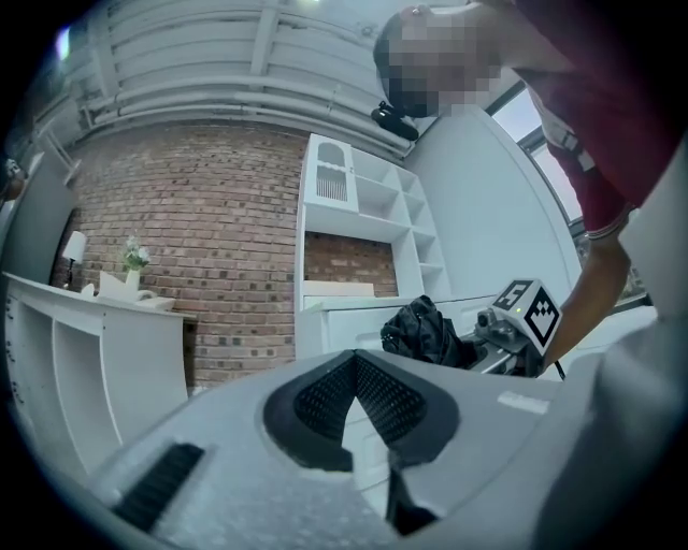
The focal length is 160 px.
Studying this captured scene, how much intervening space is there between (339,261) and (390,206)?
24.46 inches

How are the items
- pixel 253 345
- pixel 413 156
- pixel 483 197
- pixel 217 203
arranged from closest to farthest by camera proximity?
1. pixel 253 345
2. pixel 217 203
3. pixel 483 197
4. pixel 413 156

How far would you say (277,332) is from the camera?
82.2 centimetres

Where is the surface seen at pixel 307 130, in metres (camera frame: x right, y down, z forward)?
(-0.409, -1.527, 1.369)

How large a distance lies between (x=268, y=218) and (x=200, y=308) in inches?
26.68

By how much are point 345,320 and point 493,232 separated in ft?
4.78

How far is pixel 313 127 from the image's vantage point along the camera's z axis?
1.35 m

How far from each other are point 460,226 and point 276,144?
72.32 inches

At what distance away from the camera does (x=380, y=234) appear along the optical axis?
1.10 m

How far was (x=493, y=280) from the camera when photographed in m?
1.02

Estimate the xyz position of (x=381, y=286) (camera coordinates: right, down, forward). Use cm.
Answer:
(25.6, 9.6, 117.4)

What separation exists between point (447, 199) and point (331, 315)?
1729 mm

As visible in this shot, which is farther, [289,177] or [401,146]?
[401,146]

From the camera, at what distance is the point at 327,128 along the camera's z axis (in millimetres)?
1378

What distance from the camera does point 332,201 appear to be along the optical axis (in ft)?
2.64

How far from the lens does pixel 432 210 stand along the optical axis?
1.56m

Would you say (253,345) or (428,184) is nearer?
(253,345)

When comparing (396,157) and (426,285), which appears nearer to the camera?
(426,285)

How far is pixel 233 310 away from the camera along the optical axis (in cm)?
75.8

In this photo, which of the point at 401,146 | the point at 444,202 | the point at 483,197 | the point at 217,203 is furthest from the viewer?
the point at 401,146

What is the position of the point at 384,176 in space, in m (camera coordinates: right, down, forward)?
(0.340, -0.868, 1.304)

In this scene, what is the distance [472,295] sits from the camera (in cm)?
50.8

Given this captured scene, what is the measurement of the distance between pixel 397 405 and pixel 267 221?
1121 mm
